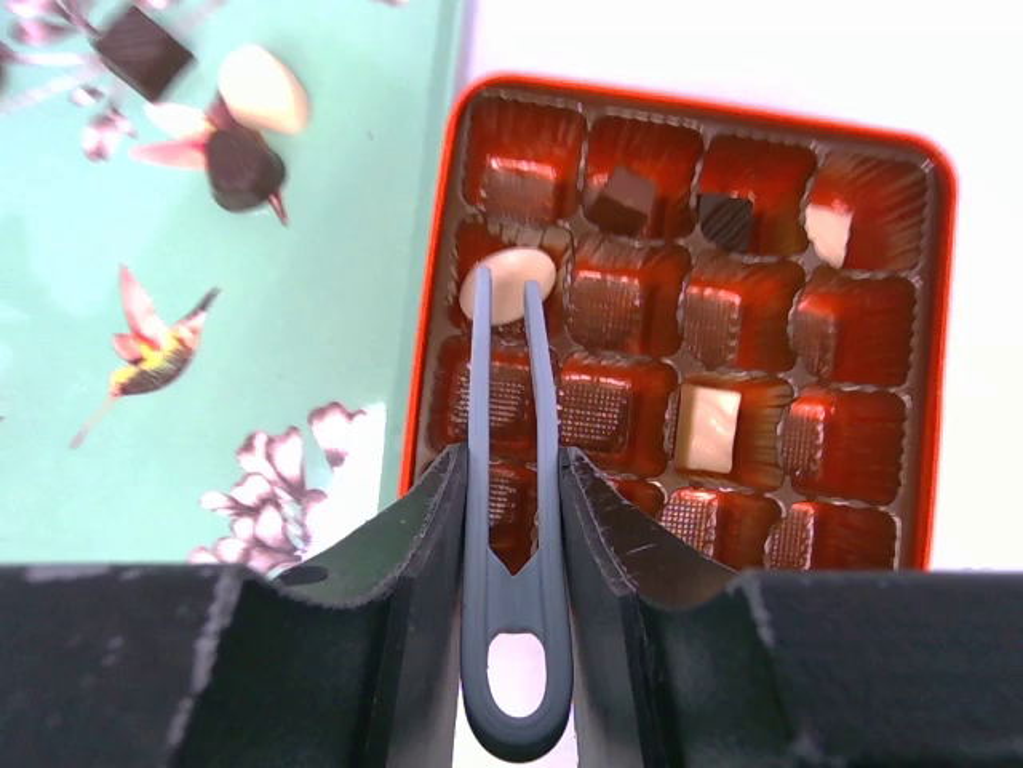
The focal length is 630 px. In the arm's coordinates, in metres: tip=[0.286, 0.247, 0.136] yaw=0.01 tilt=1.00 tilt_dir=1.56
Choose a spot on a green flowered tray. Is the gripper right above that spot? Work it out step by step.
Green flowered tray: at (253, 460)
Where the gripper would land: (506, 457)
Gap right in the image ≈ -0.102 m
Gap up in the image ≈ -0.001 m
Image right, in the arm's axes = (cos(yaw), sin(yaw)) = (cos(0.01), sin(0.01)) = (1.000, 0.010)
Image up, in the arm's axes = (-sin(yaw), cos(yaw)) = (-0.010, 1.000)
Move = gap right × image right + gap up × image up = -0.102 × (1.000, 0.010) + (-0.001) × (-0.010, 1.000) = (-0.102, -0.002) m
New position = tip + move = (0.286, 0.247) + (-0.102, -0.002) = (0.184, 0.245) m
Distance to move = √((-0.102)² + (-0.002)²) = 0.102 m
Lined up (within 0.02 m)? 0.102 ≥ 0.02, so no
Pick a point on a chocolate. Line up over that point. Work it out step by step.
Chocolate: at (136, 48)
Where the gripper would land: (506, 457)
Gap right in the image ≈ -0.144 m
Gap up in the image ≈ 0.157 m
Image right, in the arm's axes = (cos(yaw), sin(yaw)) = (cos(0.01), sin(0.01)) = (1.000, 0.010)
Image up, in the arm's axes = (-sin(yaw), cos(yaw)) = (-0.010, 1.000)
Move = gap right × image right + gap up × image up = -0.144 × (1.000, 0.010) + 0.157 × (-0.010, 1.000) = (-0.146, 0.156) m
New position = tip + move = (0.286, 0.247) + (-0.146, 0.156) = (0.140, 0.403) m
Distance to move = √((-0.146)² + 0.156²) = 0.214 m
Lined up to begin with (within 0.02 m)? 0.214 ≥ 0.02, so no
